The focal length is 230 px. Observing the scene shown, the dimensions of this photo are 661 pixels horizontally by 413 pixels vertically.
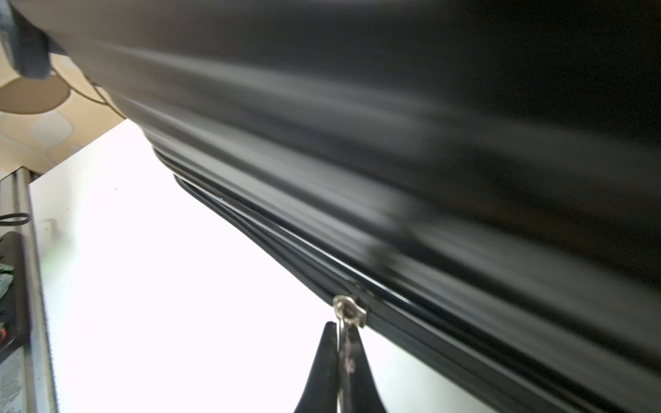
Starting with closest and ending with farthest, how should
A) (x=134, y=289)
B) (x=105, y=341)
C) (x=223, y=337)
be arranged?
(x=223, y=337)
(x=105, y=341)
(x=134, y=289)

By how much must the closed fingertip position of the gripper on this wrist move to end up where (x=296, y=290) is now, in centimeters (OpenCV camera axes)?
(-3.2, 2.0, 10.9)

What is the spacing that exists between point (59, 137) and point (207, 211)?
1.552 feet

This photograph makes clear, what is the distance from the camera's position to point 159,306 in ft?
0.739

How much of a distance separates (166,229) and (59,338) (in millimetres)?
130

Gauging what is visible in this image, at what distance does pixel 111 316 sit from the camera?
0.232 meters

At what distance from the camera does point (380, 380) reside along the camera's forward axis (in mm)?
159

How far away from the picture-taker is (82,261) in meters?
0.280

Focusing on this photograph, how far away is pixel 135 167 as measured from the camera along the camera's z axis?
1.204ft

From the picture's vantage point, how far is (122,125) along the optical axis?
45.7 centimetres

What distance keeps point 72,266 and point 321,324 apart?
321mm

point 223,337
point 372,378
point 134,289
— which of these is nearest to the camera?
point 372,378

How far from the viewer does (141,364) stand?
0.200 meters

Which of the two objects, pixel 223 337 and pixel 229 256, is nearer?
pixel 223 337

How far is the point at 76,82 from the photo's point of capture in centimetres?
47.2

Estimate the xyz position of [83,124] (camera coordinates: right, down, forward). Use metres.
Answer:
(-0.535, -0.158, 0.495)

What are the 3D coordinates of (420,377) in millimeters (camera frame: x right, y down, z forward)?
(59, 108, 155)

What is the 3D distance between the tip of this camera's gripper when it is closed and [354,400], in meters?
0.039

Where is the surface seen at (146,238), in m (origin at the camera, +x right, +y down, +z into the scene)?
(-0.225, 0.039, 0.278)

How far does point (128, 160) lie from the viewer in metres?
0.384

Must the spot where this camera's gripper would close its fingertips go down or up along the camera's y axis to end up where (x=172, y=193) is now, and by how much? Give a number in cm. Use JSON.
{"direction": "up", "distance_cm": 6.3}

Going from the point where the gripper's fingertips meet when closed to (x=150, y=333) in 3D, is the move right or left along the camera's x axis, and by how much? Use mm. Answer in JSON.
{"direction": "left", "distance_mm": 169}

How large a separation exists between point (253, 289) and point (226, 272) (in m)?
0.038

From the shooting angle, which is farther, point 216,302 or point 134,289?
point 134,289

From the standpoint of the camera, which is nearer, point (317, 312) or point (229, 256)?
point (317, 312)

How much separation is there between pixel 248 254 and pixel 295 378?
0.113m
